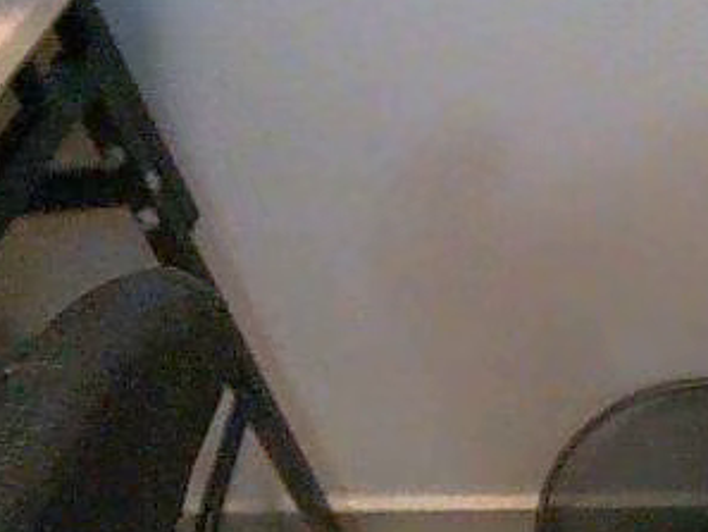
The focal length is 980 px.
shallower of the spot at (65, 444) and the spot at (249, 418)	The spot at (65, 444).
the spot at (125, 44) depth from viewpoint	60 cm.
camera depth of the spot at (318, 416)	85 cm.
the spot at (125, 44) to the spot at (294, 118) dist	11 cm.
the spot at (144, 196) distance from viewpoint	61 cm.
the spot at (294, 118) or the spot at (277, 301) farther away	The spot at (277, 301).
